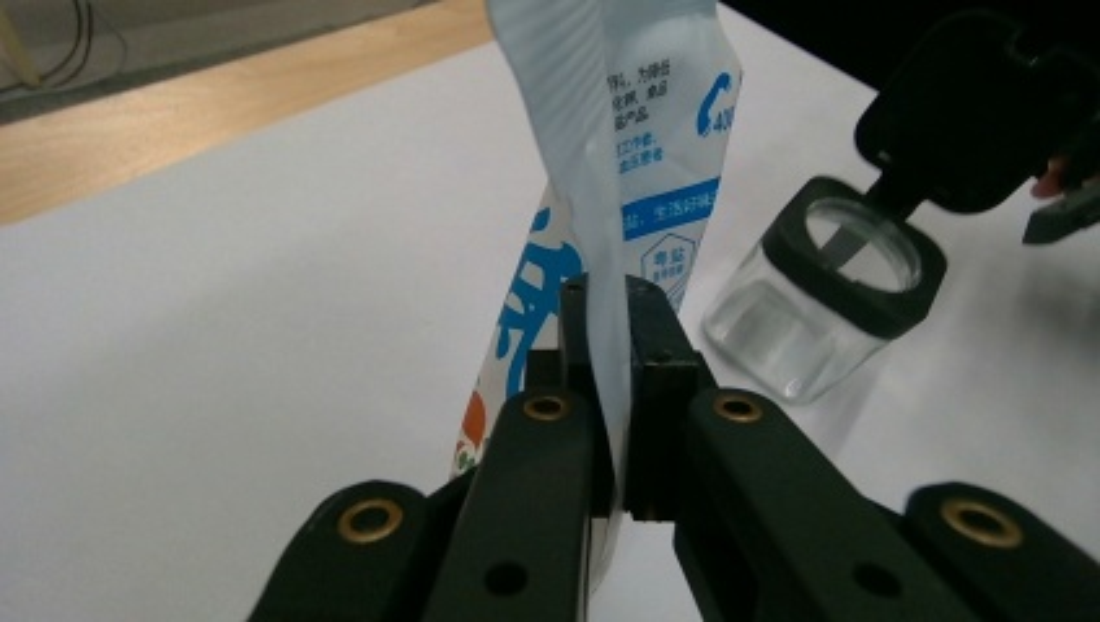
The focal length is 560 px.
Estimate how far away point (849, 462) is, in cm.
27.5
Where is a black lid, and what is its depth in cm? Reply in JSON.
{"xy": [987, 102], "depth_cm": 24.2}
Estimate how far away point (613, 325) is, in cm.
7.7
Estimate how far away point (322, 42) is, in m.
0.421
